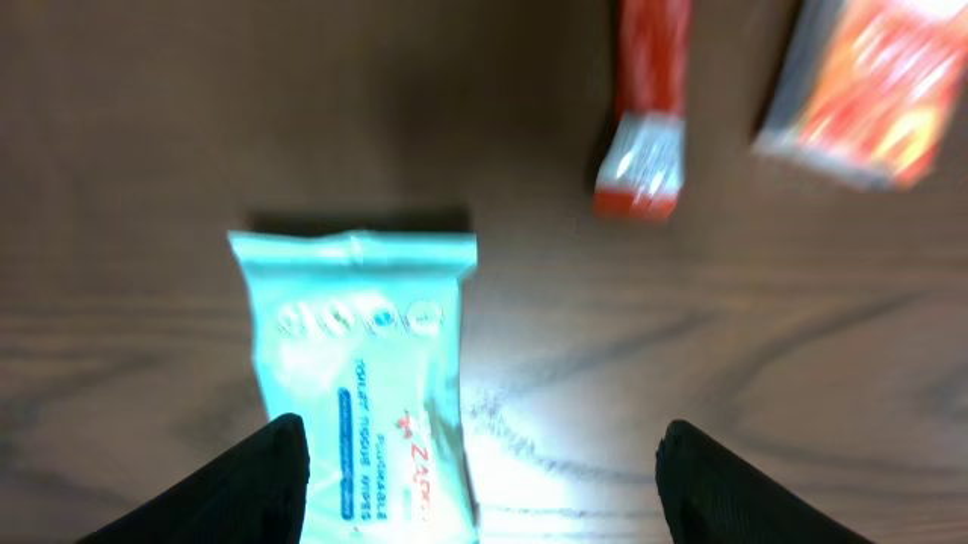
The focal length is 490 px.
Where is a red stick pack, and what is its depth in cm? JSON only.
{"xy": [648, 105], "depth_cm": 17.7}
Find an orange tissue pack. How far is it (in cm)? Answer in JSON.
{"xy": [862, 91], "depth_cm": 15.7}
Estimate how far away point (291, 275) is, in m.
0.174
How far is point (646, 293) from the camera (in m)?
0.196
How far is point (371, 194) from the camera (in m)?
0.188
